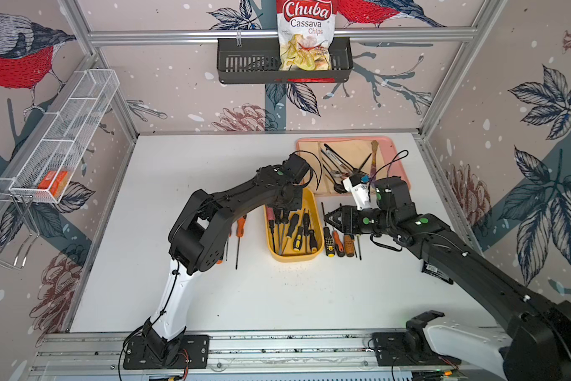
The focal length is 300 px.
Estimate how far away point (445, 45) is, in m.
1.020
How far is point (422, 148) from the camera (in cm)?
120.5
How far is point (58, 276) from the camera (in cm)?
82.7
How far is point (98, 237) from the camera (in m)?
0.994
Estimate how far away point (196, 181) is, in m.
1.090
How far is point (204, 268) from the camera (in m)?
0.557
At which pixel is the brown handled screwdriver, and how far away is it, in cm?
(350, 248), 90.1 cm
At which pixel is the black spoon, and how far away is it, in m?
(357, 173), 1.095 m
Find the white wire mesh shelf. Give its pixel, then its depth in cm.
(48, 161), 74.1 cm
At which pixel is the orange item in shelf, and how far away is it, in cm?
(60, 179), 67.9 cm
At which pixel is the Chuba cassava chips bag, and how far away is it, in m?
(306, 14), 0.830 m
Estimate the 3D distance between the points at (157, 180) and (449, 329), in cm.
93.1
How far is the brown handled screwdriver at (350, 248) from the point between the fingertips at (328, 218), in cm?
15.8
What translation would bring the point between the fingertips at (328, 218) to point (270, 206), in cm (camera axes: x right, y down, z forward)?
-15.3, -2.1, 7.5
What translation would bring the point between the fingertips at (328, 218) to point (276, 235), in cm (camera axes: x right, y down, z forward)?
-13.5, 7.5, 12.5
